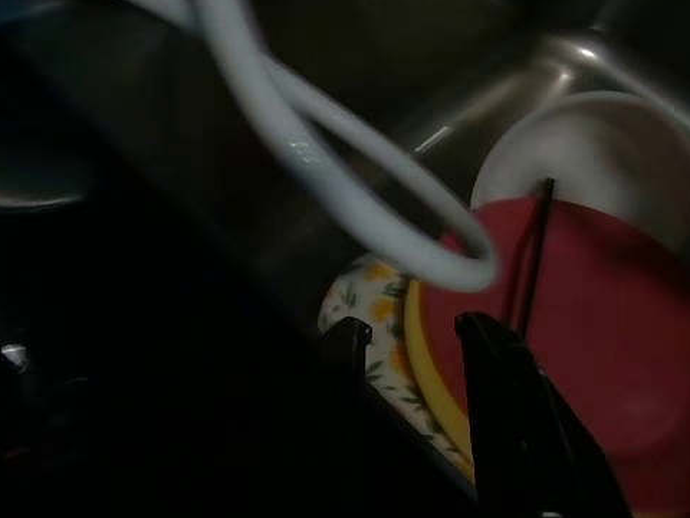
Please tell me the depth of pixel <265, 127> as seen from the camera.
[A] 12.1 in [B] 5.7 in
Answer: B
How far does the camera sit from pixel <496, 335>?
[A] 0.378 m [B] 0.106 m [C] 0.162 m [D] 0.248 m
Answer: B
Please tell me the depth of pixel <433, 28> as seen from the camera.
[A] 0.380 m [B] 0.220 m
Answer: A
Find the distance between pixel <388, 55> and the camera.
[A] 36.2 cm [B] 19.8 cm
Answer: A
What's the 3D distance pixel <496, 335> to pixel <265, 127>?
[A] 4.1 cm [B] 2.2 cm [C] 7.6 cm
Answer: C
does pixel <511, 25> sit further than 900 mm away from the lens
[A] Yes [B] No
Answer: B
